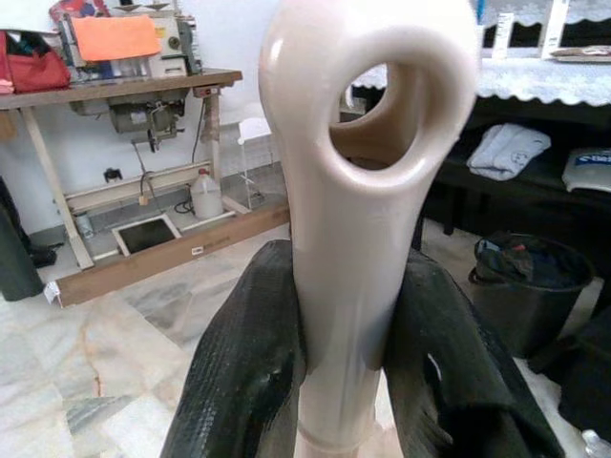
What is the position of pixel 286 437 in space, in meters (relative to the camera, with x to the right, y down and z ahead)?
(-0.004, 0.035, 0.064)

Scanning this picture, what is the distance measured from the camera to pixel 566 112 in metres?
1.067

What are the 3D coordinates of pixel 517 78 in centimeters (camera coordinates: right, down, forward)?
(60.6, -43.5, 112.6)

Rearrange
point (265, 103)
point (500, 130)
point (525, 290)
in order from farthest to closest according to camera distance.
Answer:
point (500, 130)
point (525, 290)
point (265, 103)

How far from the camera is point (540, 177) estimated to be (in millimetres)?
1093

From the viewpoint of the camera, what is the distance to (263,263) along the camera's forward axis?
8.9cm

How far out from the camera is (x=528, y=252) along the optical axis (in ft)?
3.520

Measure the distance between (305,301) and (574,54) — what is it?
1.278 m

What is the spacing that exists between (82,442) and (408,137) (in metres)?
1.156

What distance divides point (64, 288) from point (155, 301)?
0.312 m

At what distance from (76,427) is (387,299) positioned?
117.0 centimetres

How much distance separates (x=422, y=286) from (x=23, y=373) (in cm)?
139.8

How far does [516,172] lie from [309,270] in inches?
47.79

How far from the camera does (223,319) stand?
72mm

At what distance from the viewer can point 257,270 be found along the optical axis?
8.7 cm

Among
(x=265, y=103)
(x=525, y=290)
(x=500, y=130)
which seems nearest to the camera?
(x=265, y=103)

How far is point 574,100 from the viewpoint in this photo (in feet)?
3.423

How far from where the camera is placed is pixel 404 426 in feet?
0.239

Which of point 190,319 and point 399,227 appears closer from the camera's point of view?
point 399,227

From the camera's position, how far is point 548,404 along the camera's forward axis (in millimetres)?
950

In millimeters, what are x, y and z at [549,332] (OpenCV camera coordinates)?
(629, 277, 1014)

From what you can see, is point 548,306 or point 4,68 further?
point 4,68

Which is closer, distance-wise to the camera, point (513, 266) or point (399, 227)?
point (399, 227)
